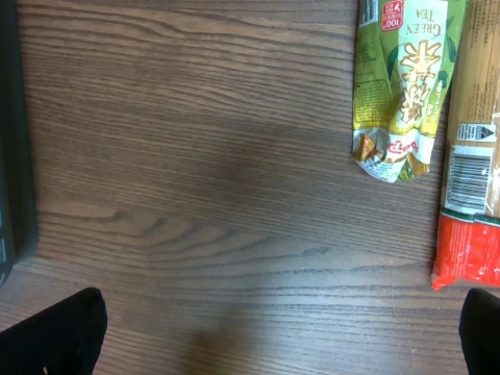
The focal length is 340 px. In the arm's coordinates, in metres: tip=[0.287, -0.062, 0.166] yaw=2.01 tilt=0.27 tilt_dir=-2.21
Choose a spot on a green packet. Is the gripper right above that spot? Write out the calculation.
Green packet: at (408, 31)
Going straight down, the gripper lands at: (305, 183)
Error right in the image ≈ 0.058 m
Error up in the image ≈ 0.099 m
Image right, in the arm's axes = (cos(yaw), sin(yaw)) = (cos(2.01), sin(2.01)) = (-0.425, 0.905)
Image up, in the arm's axes = (-sin(yaw), cos(yaw)) = (-0.905, -0.425)
Move = error right × image right + error up × image up = 0.058 × (-0.425, 0.905) + 0.099 × (-0.905, -0.425) = (-0.114, 0.010) m
New position = tip + move = (0.287, -0.062) + (-0.114, 0.010) = (0.173, -0.052) m
Length of the move = √((-0.114)² + 0.010²) = 0.114 m
Lined up (within 0.02 m)? 0.114 ≥ 0.02, so no
